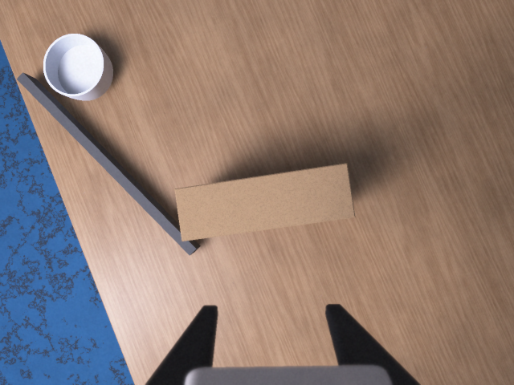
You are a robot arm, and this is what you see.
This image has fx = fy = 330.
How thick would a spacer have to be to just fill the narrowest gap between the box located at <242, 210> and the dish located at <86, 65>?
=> 16.1 centimetres
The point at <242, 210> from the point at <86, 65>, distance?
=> 27.0 centimetres
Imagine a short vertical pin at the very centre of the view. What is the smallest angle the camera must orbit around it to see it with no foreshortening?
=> 86 degrees
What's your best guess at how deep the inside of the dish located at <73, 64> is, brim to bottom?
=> 1.9 centimetres
